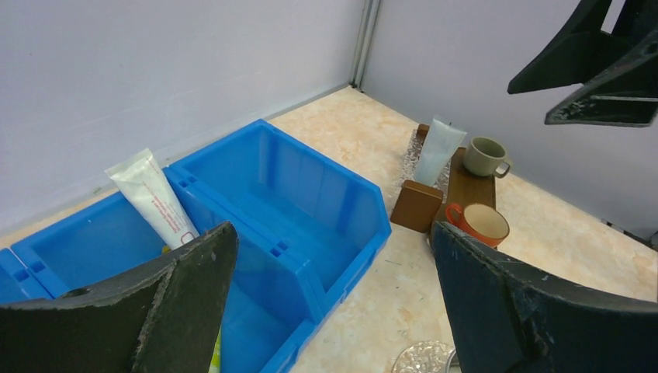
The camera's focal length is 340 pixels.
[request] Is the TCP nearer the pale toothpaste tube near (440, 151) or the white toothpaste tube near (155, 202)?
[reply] The white toothpaste tube.
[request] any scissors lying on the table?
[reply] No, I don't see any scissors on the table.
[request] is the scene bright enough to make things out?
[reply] Yes, it's evenly lit and the objects are easy to make out.
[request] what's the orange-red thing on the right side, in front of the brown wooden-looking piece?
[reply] It's an orange-red mug with a handle.
